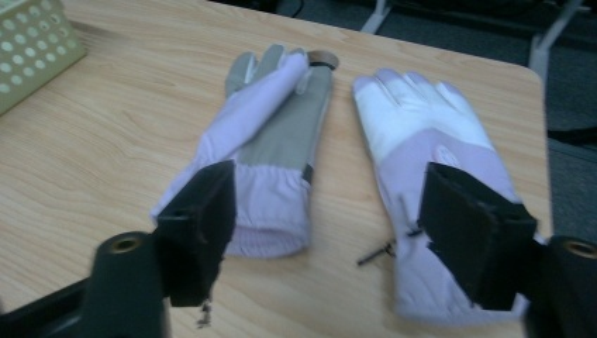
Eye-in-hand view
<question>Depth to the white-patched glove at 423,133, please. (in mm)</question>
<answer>around 251 mm</answer>
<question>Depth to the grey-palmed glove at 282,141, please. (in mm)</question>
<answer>around 267 mm</answer>
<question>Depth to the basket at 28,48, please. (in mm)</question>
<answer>around 330 mm</answer>
